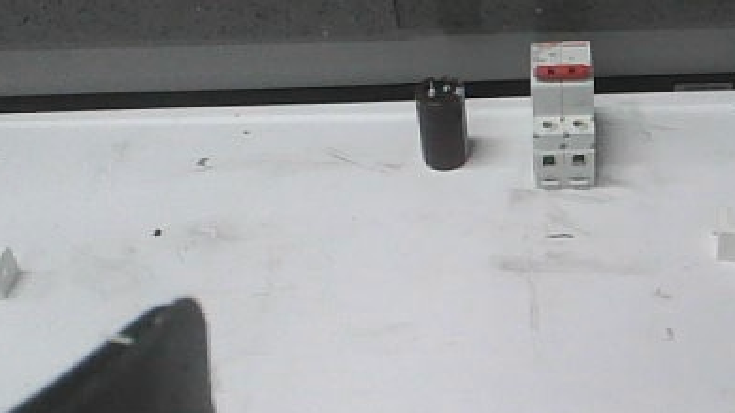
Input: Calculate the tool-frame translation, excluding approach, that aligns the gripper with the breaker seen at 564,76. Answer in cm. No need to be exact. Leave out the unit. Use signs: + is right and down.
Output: (3, 9)
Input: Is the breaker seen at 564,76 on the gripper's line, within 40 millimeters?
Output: No.
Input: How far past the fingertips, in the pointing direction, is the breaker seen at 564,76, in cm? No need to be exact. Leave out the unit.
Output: 39
